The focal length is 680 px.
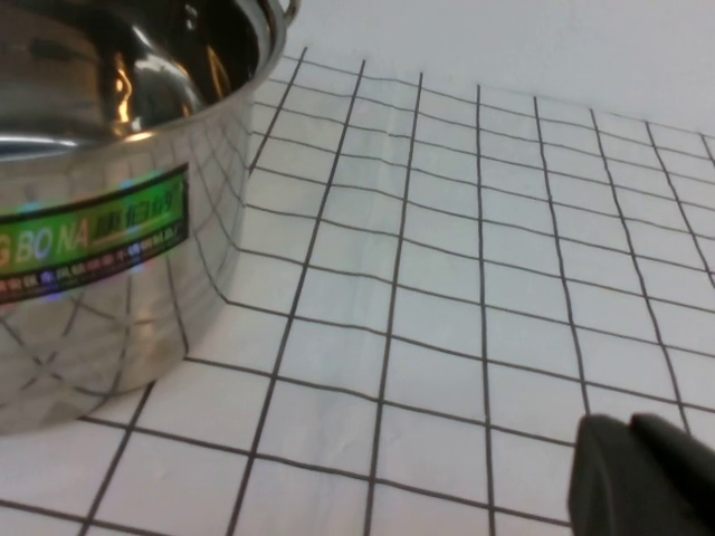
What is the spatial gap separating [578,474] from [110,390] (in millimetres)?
200

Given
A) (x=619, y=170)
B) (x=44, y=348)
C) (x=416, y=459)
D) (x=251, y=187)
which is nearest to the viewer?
(x=44, y=348)

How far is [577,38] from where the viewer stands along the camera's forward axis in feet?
1.694

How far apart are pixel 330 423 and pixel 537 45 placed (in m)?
0.370

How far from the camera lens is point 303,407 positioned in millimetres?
290

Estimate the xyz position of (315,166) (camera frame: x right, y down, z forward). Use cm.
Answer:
(-2.5, -7.2, 42.3)

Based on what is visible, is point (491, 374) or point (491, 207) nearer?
point (491, 374)

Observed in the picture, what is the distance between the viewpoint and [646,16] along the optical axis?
49.6 centimetres

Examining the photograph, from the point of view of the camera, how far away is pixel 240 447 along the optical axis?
0.270m

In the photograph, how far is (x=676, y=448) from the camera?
101 mm

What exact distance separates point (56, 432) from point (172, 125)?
0.449 feet

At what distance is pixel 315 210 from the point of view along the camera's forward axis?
0.391m

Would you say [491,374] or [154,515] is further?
[491,374]

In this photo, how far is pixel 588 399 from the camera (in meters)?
0.326

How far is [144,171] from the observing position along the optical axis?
20.3cm

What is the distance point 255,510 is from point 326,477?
1.22 inches

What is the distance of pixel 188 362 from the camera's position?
0.295 m

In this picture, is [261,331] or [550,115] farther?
[550,115]

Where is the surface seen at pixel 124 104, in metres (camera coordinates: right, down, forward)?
(-0.123, -0.095, 0.363)

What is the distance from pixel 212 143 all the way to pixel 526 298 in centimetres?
21.0

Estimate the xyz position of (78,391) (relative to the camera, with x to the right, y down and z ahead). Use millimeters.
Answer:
(-103, 40, 253)

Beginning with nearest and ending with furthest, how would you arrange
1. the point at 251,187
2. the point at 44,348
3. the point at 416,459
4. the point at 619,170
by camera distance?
the point at 44,348 → the point at 416,459 → the point at 251,187 → the point at 619,170

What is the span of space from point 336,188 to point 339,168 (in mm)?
22
